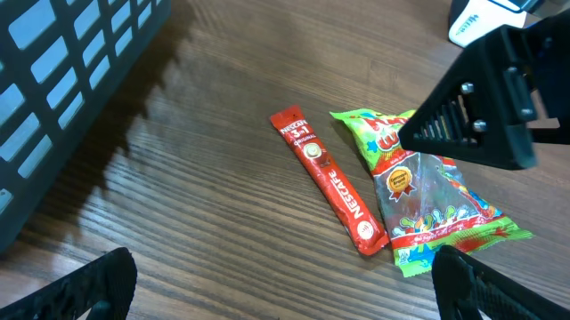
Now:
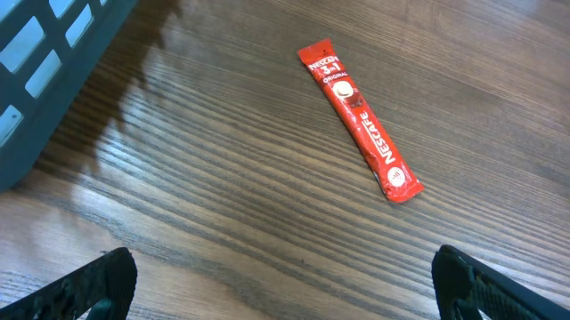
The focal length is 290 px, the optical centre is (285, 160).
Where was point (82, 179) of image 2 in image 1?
[64, 248]
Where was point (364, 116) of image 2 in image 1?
[333, 174]
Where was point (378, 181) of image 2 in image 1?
[349, 235]
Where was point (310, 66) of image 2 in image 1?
[281, 130]
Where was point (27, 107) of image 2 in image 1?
[17, 187]
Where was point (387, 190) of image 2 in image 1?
[358, 243]
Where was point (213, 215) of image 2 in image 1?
[191, 277]
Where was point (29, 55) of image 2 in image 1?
[25, 144]
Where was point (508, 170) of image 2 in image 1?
hidden
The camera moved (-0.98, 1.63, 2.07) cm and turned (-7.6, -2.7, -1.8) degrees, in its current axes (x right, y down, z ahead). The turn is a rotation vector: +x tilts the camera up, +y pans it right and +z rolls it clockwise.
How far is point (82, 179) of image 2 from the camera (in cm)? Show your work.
Match in image 1: (64, 248)
Lens distortion: small
Without the rotation = (64, 248) rotated by (7.6, 2.7, 1.8) degrees = (89, 199)
Disparity in y = 199 - 179 = 20 px
Pixels from centre = 199 - 160 = 39 px
Depth = (focal length · move down - pixels from centre · move ahead) / disparity = (290 · 1.63 - 39 · 2.07) / 20 = (472.7 - 80.73) / 20 = 391.97 / 20 = 19.6 cm
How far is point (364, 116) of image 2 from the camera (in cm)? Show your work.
Match in image 1: (333, 174)
Lens distortion: small
Without the rotation = (333, 174) rotated by (7.6, 2.7, 1.8) degrees = (347, 137)
Disparity in y = 137 - 116 = 21 px
Pixels from centre = 137 - 160 = -23 px
Depth = (focal length · move down - pixels from centre · move ahead) / disparity = (290 · 1.63 - (-23) · 2.07) / 21 = (472.7 - (-47.61)) / 21 = 520.31 / 21 = 24.8 cm
